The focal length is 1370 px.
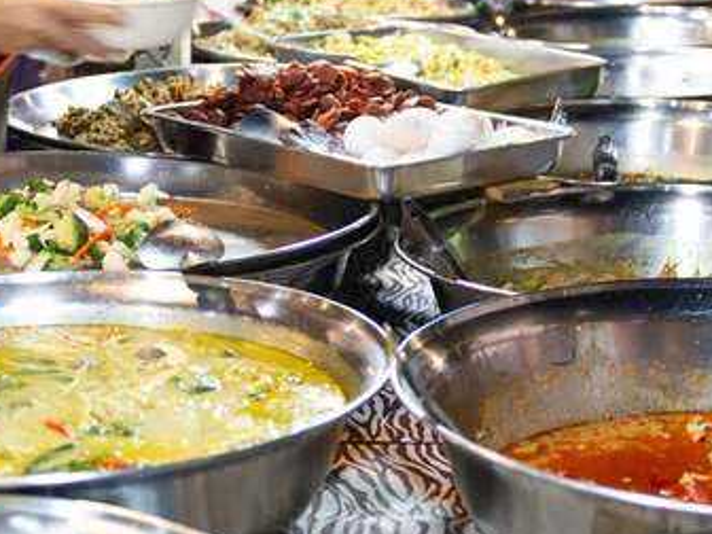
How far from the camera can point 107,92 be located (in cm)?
287

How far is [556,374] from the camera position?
59.7 inches

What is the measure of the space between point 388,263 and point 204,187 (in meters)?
0.33

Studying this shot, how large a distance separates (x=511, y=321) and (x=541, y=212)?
23.0 inches

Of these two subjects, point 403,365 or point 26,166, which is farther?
point 26,166

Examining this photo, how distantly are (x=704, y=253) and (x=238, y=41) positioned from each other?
1.76 metres

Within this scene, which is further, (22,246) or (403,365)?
(22,246)

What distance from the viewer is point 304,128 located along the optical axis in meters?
2.16

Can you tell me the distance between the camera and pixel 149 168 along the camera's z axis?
2280 mm

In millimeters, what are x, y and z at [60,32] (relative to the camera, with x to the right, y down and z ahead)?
(-413, -328, 1926)

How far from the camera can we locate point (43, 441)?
1.32 meters

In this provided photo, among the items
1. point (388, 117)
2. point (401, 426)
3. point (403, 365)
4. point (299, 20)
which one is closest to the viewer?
point (403, 365)

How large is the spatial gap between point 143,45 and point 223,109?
30cm

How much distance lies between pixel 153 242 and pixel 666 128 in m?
1.19

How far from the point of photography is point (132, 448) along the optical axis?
1.32m

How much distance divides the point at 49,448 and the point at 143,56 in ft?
6.35

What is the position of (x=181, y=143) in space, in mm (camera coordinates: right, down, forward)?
(-293, -208, 2308)

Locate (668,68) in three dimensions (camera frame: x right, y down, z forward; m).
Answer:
(0.77, -0.49, 3.34)

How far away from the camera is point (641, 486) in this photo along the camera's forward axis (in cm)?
139

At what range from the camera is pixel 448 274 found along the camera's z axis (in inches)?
73.7

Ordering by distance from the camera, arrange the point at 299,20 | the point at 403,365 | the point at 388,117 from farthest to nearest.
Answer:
the point at 299,20 > the point at 388,117 > the point at 403,365

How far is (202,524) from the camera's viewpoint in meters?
1.12
